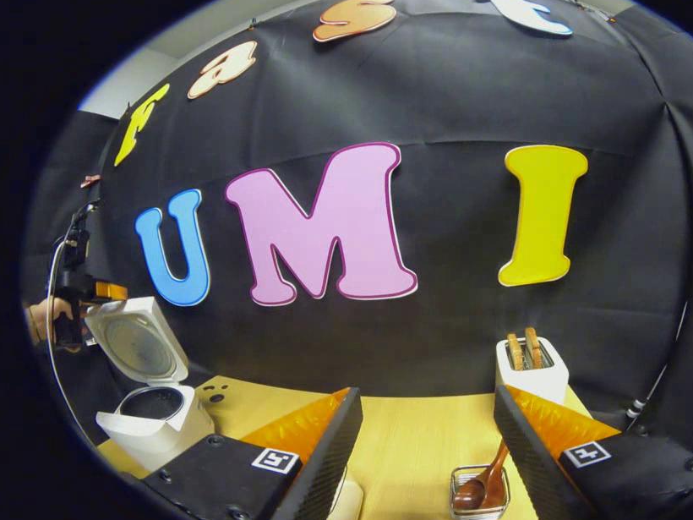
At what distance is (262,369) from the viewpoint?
699 mm

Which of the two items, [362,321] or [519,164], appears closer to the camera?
[519,164]

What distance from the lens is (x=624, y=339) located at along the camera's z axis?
33.4 cm

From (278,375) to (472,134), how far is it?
789 mm

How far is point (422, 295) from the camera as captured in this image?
1.629 ft

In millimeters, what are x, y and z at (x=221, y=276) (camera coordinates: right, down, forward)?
(-300, 40, 597)

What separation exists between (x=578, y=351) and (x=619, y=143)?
532 millimetres

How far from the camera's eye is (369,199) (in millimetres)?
461

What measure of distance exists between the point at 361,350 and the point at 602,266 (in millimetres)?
562

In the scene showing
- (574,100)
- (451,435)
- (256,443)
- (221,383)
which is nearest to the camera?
(256,443)

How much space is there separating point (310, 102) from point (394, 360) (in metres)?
0.649

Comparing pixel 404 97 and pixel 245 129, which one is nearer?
pixel 404 97

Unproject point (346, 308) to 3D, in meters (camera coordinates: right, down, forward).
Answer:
(-0.003, 0.110, 0.544)

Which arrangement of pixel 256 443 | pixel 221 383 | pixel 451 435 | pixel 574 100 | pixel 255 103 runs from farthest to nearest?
pixel 221 383 > pixel 255 103 > pixel 451 435 > pixel 574 100 > pixel 256 443

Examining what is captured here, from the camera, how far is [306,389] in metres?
0.666

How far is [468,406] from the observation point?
51.0 centimetres

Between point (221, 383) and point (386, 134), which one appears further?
point (221, 383)

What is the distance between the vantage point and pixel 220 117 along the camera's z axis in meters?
0.519

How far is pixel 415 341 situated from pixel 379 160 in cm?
41.2

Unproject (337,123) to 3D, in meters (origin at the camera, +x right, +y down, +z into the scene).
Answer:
(-0.033, -0.287, 0.450)

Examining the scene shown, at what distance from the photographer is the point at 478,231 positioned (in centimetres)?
43.0

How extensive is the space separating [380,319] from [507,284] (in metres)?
0.266

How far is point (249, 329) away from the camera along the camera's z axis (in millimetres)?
634
